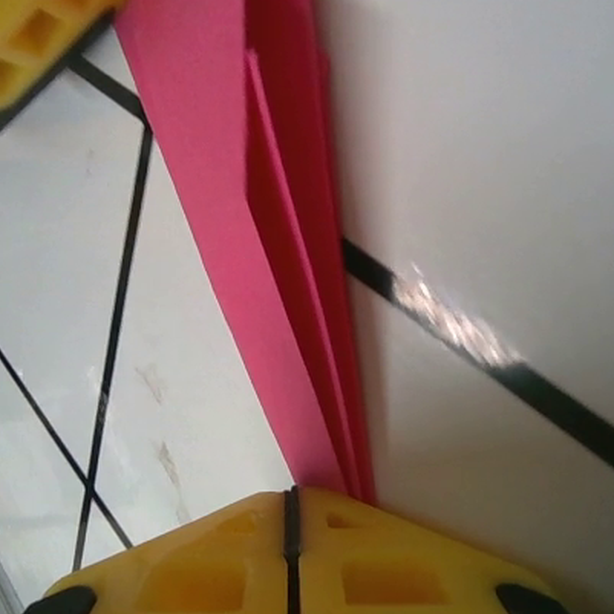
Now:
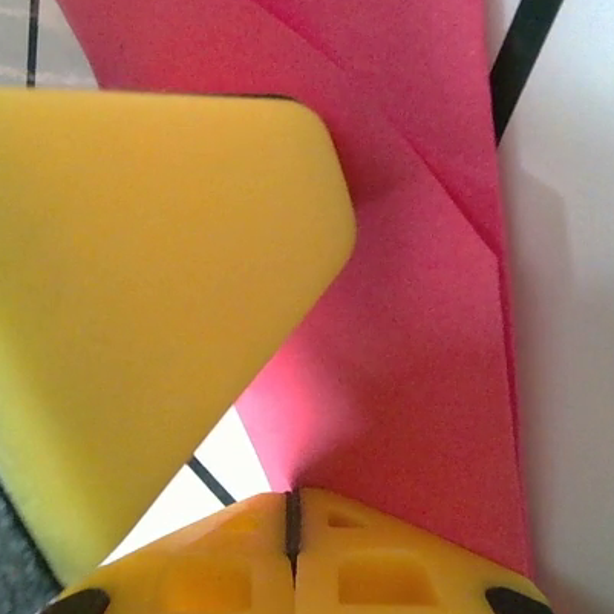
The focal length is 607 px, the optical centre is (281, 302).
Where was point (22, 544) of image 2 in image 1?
out of view
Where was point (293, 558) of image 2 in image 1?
on the gripper
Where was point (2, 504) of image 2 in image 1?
out of view
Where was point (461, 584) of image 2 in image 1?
on the gripper
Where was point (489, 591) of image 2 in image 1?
on the gripper
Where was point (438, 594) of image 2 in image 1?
on the gripper
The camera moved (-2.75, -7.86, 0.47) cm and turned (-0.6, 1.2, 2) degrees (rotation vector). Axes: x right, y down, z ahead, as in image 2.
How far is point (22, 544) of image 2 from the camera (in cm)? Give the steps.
Same point in image 1: out of view, so can't triangulate
Depth by eye ≈ 3.9 cm
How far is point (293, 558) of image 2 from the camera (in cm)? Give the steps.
Same point in image 1: it moves with the camera, so can't triangulate
Depth by eye ≈ 6.9 cm
